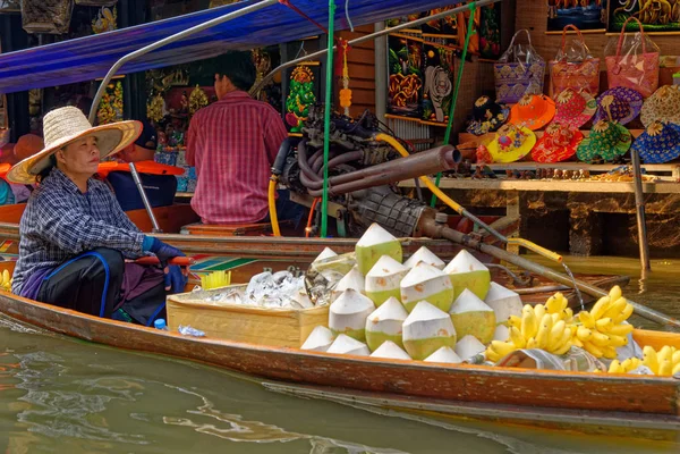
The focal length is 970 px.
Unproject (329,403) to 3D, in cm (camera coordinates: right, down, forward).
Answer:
(-4, 66, 364)

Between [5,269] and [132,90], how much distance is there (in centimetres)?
409

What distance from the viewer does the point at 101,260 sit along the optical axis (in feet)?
14.6

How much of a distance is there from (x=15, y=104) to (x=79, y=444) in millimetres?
8454

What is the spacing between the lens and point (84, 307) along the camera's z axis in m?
4.67

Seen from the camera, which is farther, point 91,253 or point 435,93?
point 435,93

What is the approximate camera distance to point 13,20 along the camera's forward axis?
1102 cm

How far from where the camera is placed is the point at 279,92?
899 centimetres

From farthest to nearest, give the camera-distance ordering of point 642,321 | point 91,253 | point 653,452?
point 642,321 > point 91,253 > point 653,452

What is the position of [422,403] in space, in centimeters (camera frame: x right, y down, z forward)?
(29, 62, 341)

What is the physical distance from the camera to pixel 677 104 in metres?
8.11

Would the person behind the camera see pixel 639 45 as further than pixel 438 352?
Yes

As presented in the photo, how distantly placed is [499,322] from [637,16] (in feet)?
20.0

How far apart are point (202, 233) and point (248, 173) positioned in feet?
1.60

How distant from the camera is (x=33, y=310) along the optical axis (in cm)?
477

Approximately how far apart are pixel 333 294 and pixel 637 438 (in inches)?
50.3

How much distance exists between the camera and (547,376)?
311 centimetres

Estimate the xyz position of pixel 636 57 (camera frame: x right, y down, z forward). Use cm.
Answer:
(259, -148, 851)

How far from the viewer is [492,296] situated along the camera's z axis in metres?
3.71

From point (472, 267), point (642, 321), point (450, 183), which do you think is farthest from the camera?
point (450, 183)

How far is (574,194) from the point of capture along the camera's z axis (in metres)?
7.73

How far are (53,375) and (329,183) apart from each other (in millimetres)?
1947
